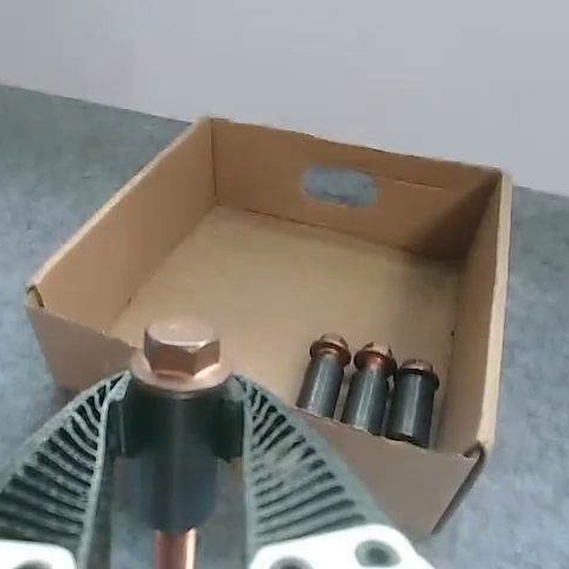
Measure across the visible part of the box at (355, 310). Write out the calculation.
Physical span ≈ 18.6 cm
Edge pixels: (105, 205), (499, 371)
Span in pixels = sqrt((499 - 105)^2 + (371 - 205)^2) = 428 px
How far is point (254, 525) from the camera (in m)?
0.082
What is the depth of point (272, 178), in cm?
35.3
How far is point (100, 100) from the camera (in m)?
0.507
